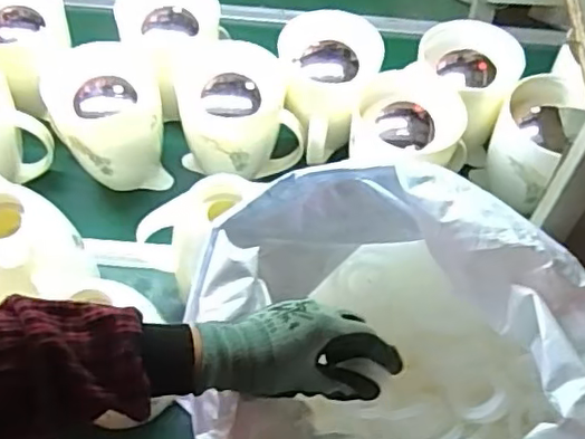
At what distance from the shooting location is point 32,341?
1.492ft

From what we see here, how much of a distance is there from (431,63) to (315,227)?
482 millimetres

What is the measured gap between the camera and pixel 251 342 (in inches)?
20.39

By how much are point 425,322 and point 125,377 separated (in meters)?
0.362

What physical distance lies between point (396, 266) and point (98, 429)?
0.418 meters

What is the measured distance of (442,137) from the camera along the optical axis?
920mm

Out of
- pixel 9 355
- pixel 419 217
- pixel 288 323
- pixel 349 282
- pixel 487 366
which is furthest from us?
pixel 349 282

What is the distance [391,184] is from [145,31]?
53.1 cm

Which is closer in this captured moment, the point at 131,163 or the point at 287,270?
the point at 287,270

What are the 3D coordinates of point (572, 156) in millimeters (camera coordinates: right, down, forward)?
(295, -66, 709)

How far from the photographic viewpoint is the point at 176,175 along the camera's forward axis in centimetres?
108.0

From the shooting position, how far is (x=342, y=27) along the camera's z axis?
1.012 metres

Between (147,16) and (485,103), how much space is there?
1.676 ft

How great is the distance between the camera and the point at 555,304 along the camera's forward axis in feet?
1.862

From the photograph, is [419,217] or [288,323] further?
[419,217]

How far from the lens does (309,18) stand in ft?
3.351

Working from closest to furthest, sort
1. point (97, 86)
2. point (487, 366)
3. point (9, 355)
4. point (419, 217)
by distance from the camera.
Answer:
point (9, 355), point (419, 217), point (487, 366), point (97, 86)

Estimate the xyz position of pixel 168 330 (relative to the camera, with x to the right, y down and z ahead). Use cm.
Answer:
(-9.5, 8.5, 52.0)

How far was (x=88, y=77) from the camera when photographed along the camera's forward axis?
3.156 ft

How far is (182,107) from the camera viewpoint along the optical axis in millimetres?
960

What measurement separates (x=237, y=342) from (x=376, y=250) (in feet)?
0.920

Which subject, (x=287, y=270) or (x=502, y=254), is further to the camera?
(x=287, y=270)

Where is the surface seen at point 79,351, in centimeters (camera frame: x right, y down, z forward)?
(-14.9, 9.2, 47.6)
